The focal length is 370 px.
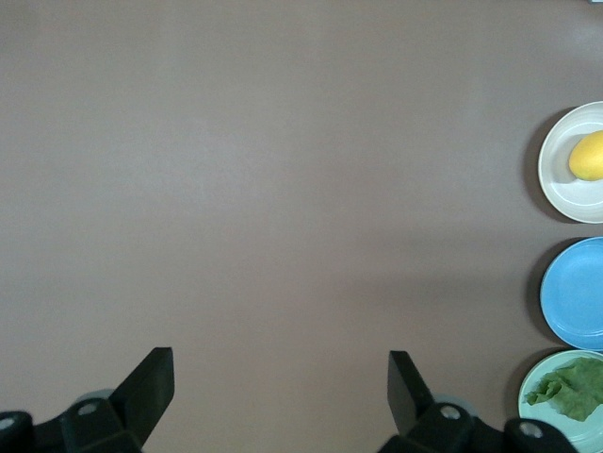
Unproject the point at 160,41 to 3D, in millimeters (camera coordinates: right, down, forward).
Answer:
(-244, -321, 615)

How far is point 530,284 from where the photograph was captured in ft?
2.099

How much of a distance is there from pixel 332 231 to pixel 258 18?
1.247 feet

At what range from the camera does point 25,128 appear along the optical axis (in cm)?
63.2

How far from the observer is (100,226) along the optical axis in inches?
25.40

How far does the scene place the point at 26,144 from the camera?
2.082ft

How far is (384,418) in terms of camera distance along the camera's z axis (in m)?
0.666

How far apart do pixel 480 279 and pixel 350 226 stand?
24.7cm

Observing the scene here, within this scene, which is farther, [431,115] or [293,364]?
[293,364]

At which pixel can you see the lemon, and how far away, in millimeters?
(589, 156), 567 millimeters

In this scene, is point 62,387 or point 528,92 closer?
point 528,92

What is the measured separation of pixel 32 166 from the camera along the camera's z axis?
2.093 ft

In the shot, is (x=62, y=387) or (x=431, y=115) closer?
(x=431, y=115)

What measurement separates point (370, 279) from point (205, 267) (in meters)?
0.293

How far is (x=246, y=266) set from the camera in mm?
647

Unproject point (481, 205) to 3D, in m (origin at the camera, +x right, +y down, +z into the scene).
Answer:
(0.307, -0.044, 0.629)

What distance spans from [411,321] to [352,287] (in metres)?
0.122

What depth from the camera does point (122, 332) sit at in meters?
0.662
